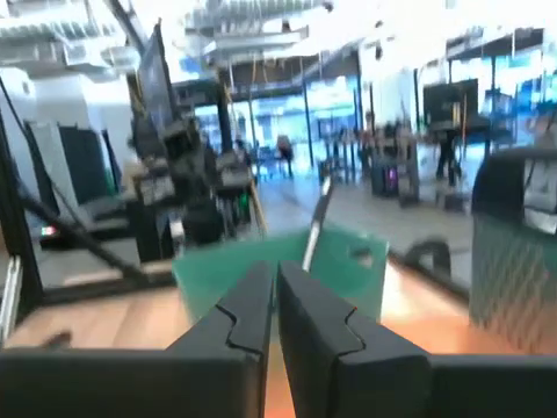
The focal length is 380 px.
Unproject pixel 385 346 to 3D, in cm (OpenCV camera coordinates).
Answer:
(1.7, 2.2, 6.2)

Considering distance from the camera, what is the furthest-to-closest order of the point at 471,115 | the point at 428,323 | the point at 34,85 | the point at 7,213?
the point at 34,85 > the point at 471,115 > the point at 7,213 > the point at 428,323

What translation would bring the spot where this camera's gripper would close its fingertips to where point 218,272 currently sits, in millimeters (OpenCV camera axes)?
(-93, 78, 461)

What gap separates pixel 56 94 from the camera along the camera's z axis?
15.297 ft

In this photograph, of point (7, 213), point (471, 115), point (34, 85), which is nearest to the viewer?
point (7, 213)

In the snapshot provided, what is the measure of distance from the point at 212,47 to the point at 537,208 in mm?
5234

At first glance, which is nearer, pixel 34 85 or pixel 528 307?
pixel 528 307

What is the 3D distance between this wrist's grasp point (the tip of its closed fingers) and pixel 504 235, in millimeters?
328

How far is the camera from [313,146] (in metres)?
5.397

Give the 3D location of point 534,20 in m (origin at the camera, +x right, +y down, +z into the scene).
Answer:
(3.128, -2.322, 4.920)

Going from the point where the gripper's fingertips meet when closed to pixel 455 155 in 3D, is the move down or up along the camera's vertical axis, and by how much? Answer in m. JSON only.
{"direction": "up", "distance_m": 0.592}

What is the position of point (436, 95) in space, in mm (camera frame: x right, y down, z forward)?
(1630, -1176, 4062)

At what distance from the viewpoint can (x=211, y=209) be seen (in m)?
0.719

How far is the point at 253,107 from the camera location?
17.204 ft

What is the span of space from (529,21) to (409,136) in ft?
6.873

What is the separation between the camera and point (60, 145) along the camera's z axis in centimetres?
431.9

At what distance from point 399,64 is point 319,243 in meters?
5.211

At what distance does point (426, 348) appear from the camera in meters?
0.417

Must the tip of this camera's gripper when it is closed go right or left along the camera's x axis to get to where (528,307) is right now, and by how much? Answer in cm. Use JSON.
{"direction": "right", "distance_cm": 21.5}

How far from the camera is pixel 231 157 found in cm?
59.7

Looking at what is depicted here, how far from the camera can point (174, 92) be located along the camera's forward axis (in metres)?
1.186

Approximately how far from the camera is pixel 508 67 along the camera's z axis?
192.42 inches

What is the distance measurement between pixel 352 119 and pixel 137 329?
5.164m

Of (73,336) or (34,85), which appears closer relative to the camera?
(73,336)

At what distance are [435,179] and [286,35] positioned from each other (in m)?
2.689

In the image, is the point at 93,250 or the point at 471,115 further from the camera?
the point at 471,115

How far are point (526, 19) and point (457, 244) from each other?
354.0 cm
